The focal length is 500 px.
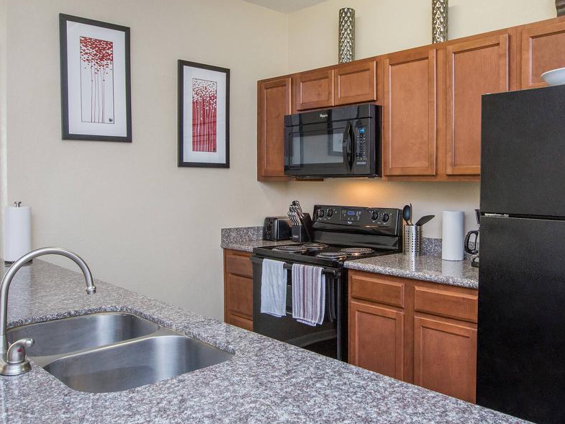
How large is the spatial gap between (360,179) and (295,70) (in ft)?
3.71

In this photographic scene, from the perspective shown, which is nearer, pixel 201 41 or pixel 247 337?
pixel 247 337

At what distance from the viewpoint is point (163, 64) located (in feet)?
10.8

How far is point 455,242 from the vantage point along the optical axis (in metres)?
2.72

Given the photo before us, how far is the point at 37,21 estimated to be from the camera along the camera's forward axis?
2.76 metres

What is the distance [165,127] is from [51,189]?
2.71 ft

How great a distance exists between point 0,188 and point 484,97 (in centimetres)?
251

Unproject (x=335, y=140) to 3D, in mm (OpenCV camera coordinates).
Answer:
(336, -458, 3157)

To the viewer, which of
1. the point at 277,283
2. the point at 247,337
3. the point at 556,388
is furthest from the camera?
the point at 277,283

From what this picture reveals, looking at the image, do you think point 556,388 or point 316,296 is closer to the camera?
point 556,388

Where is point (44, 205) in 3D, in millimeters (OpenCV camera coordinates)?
(-1311, -37, 2823)

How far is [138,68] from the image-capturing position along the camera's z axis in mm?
3171

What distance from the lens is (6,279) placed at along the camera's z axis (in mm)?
1182

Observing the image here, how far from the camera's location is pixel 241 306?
3515 mm

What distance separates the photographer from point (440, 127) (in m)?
2.63

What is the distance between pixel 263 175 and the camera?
3796 millimetres

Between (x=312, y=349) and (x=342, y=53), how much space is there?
189 cm

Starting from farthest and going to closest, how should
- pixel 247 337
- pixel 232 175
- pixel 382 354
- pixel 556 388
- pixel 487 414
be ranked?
pixel 232 175 > pixel 382 354 > pixel 556 388 > pixel 247 337 > pixel 487 414

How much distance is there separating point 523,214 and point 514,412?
73cm

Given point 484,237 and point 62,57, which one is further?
point 62,57

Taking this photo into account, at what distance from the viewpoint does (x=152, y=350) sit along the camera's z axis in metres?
1.42

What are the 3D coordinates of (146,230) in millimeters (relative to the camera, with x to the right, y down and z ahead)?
(-869, 118, 3256)

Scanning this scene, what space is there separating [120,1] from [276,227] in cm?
182
